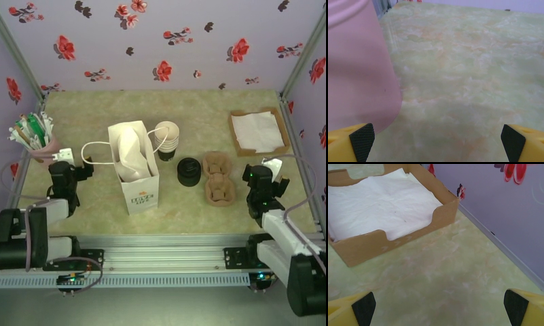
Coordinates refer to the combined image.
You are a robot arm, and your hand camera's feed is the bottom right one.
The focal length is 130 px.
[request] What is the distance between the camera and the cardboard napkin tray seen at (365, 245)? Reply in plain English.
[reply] Maybe 7.1 inches.
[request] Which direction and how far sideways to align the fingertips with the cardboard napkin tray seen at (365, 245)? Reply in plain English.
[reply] Roughly 4.0 inches left.
